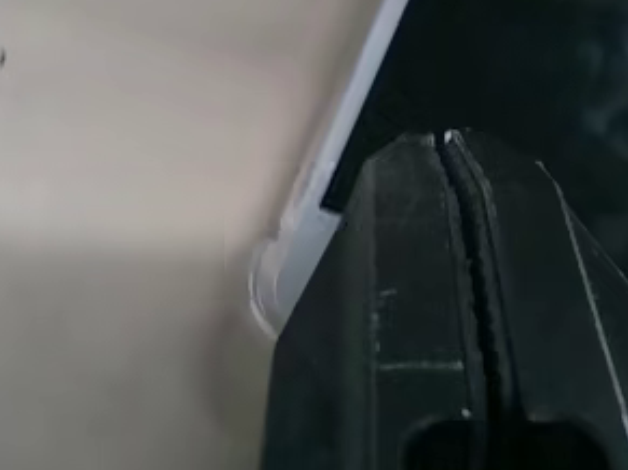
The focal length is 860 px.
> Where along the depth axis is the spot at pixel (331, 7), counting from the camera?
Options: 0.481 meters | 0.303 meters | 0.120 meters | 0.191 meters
0.120 meters
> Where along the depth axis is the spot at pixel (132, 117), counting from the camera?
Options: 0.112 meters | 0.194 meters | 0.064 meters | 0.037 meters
0.112 meters
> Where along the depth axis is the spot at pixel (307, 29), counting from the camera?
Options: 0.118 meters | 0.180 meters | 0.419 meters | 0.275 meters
0.118 meters
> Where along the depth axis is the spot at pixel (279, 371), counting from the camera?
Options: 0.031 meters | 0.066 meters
0.066 meters
